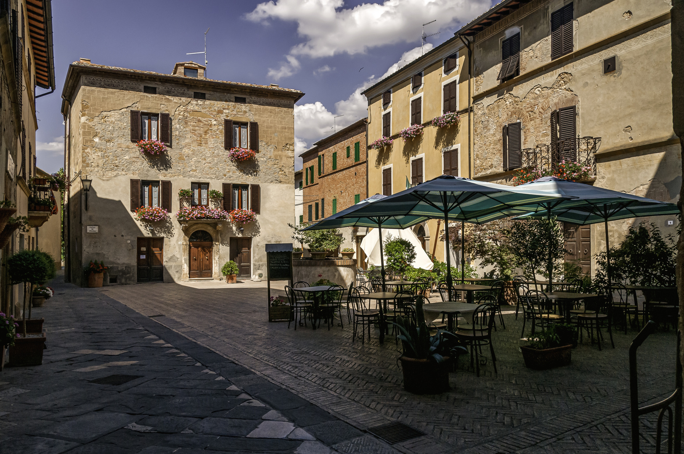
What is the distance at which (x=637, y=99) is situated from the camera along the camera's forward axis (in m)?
12.3

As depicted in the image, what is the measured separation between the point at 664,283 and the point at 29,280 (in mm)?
10824

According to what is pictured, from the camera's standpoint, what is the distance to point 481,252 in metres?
15.3

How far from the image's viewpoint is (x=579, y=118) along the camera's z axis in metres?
14.0

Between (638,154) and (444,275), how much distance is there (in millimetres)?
6225

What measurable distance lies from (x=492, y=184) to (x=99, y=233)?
60.7 ft

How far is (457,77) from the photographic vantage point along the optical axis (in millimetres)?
18750

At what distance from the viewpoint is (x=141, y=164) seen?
21094 mm

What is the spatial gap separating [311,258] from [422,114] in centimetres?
913

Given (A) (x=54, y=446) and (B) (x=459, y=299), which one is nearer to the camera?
(A) (x=54, y=446)

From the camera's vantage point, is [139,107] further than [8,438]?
Yes

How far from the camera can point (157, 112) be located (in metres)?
21.6

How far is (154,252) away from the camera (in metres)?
21.2

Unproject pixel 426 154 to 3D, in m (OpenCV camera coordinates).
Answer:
(3.72, -3.20, 20.36)

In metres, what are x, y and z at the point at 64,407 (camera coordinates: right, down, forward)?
(-2.70, 1.76, 4.51)

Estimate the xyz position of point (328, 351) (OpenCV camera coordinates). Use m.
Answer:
(-0.21, 1.91, 7.12)

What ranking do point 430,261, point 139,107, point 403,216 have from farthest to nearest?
point 139,107
point 430,261
point 403,216

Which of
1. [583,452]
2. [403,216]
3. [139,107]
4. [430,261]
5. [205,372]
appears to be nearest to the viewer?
[583,452]

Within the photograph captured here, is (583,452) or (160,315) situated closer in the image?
(583,452)

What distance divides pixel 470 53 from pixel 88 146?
54.2ft

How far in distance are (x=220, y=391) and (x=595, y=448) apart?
3.59 metres

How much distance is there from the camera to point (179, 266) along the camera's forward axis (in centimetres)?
2148

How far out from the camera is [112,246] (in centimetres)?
2022
